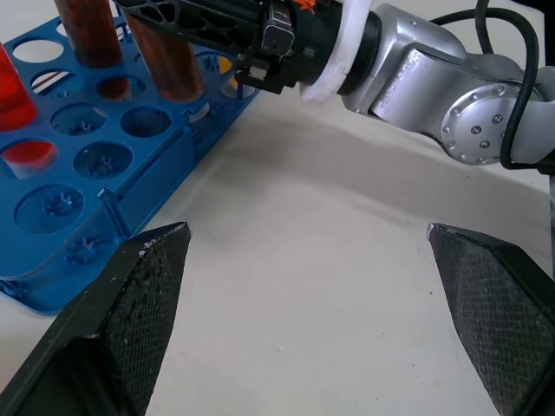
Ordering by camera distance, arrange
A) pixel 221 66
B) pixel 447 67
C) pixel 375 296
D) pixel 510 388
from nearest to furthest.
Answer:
1. pixel 510 388
2. pixel 447 67
3. pixel 375 296
4. pixel 221 66

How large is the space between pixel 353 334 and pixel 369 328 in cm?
1.1

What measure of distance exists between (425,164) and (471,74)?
105 mm

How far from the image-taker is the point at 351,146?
0.276 meters

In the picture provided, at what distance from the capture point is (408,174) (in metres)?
0.265

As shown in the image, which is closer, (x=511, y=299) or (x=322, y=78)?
(x=511, y=299)

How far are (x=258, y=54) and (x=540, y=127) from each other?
0.504 ft

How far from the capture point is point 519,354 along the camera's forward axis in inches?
2.51

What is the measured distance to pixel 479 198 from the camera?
0.850 ft

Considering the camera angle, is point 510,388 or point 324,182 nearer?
point 510,388

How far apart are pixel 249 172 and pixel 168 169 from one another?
0.060m

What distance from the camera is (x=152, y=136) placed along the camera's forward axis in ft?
0.686

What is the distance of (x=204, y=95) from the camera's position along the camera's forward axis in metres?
0.218

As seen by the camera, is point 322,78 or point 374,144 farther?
point 374,144

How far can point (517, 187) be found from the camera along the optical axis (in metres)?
0.274

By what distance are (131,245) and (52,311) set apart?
0.445ft

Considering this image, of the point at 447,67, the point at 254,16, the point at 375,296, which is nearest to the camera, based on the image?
the point at 254,16

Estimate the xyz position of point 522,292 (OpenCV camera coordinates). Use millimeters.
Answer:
(45, 15, 63)

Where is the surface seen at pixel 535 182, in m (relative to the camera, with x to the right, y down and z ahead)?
(0.213, -0.023, 0.281)

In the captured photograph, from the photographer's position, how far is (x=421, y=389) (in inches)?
6.90

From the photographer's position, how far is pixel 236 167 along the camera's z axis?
24.7 cm

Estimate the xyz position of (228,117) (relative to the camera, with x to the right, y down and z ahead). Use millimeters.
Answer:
(-39, -73, 270)

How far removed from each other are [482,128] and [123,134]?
0.201 metres
